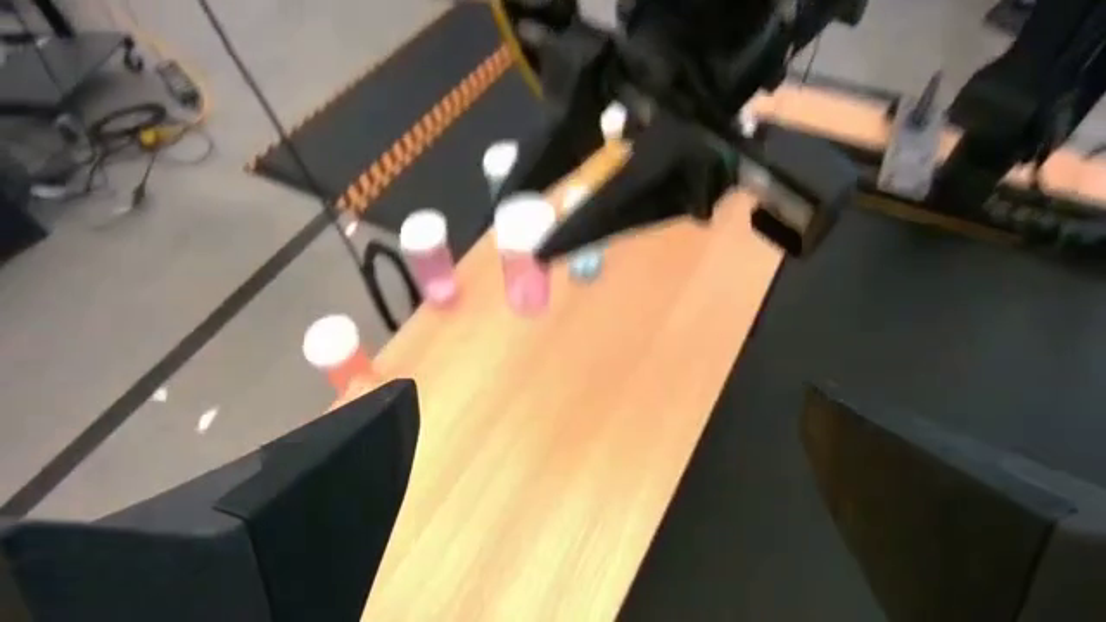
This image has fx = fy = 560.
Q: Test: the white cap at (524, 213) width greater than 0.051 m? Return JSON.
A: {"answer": false}
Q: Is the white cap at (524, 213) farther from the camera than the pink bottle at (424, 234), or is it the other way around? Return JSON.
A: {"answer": "pink bottle"}
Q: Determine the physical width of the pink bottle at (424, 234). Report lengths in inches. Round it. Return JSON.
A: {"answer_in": 1}
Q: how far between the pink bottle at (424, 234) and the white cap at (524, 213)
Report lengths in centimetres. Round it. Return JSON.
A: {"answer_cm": 12}
